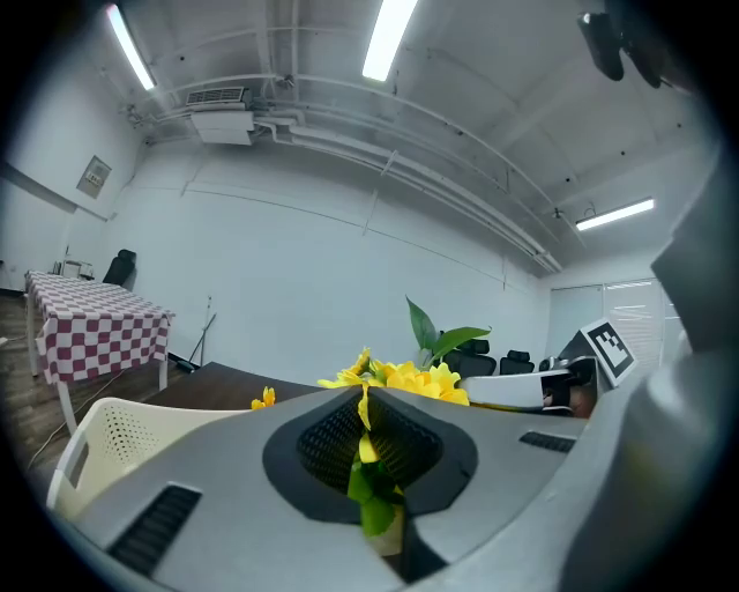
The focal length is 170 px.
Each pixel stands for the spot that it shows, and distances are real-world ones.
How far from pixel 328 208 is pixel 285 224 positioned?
0.522 m

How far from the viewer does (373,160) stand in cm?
159.5

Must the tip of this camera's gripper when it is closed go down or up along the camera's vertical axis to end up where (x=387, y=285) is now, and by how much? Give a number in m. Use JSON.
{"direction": "up", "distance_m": 0.177}

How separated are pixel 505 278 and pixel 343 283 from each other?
2659 mm

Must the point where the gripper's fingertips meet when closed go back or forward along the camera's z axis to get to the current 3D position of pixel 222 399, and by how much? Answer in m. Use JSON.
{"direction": "forward", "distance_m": 0.288}

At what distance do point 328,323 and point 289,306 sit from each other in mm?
445

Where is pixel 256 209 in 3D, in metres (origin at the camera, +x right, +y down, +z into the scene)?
(-1.286, -0.990, 1.679)

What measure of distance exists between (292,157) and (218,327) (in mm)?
2241

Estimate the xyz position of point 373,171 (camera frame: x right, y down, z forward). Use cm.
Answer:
(6.3, -166.3, 203.9)

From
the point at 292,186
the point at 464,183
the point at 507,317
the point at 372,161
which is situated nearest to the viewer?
the point at 372,161

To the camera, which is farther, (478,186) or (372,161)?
(478,186)

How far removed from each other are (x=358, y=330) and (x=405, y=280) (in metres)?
0.801

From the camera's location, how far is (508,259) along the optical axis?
2566 mm

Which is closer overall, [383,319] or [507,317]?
[383,319]

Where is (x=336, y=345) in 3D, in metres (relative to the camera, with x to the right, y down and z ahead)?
(-0.344, 0.526, 1.796)

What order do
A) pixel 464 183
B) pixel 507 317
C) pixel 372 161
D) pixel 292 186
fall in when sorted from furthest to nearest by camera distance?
pixel 507 317 → pixel 464 183 → pixel 292 186 → pixel 372 161

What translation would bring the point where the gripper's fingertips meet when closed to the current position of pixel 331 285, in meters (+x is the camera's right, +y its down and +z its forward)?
(-0.402, -0.169, 1.719)

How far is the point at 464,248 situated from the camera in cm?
230.9

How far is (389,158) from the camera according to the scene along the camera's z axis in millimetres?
1503

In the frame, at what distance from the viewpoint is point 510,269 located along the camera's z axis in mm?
2553

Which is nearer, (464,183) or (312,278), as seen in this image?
(312,278)

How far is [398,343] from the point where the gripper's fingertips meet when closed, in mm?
1935

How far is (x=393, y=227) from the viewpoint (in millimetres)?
2047

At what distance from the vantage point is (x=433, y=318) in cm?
207.6

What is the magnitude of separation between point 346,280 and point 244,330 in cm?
122.6

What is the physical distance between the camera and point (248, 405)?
1.411 ft

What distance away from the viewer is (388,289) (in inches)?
77.56
